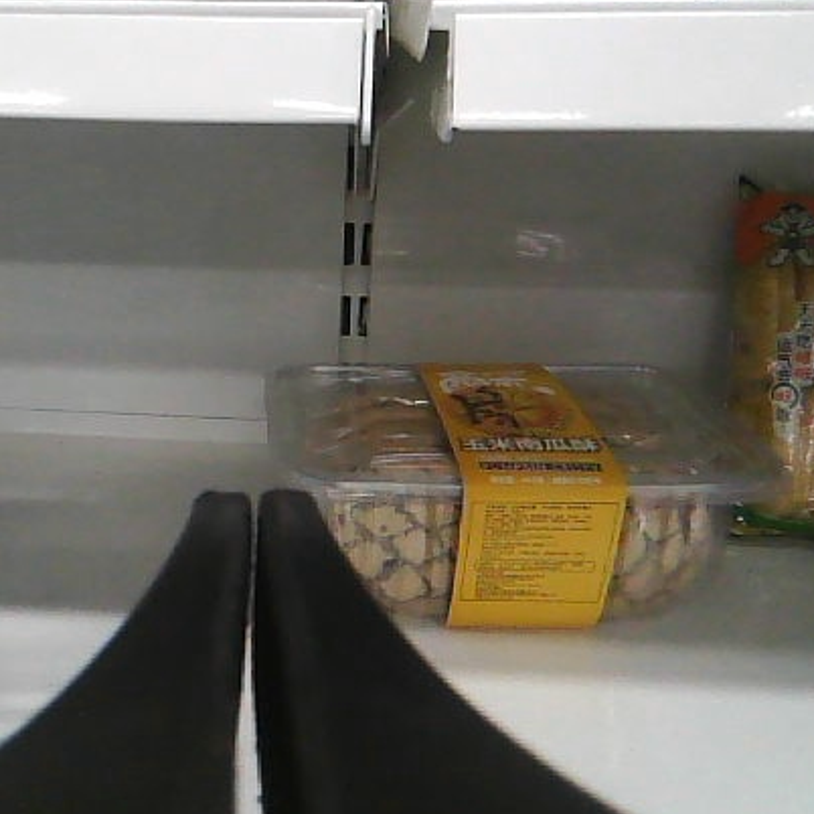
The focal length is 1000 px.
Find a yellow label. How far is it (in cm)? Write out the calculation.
Location: (543, 476)
Endpoints: (464, 500), (625, 482)
Size in pixels = sqrt((625 - 464)^2 + (500 - 482)^2) = 162 px
Actual size: about 7.1 cm
Distance = focal length * actual size / size in pixels = 1000 * 7.1 / 162 = 43.8 cm
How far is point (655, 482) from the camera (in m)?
0.45
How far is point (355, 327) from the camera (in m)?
0.66
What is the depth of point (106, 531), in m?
0.58
